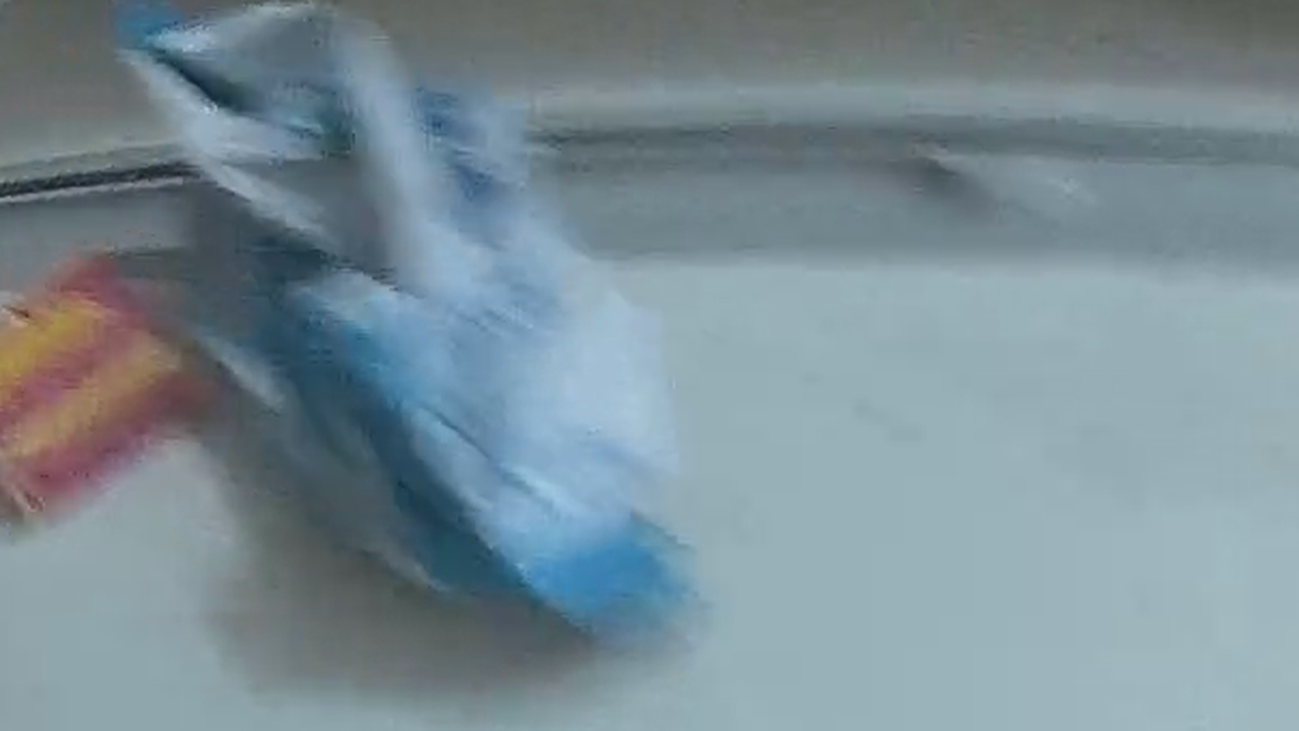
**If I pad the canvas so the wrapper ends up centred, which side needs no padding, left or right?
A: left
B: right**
B

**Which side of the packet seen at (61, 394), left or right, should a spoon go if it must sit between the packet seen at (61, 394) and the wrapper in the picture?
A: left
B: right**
B

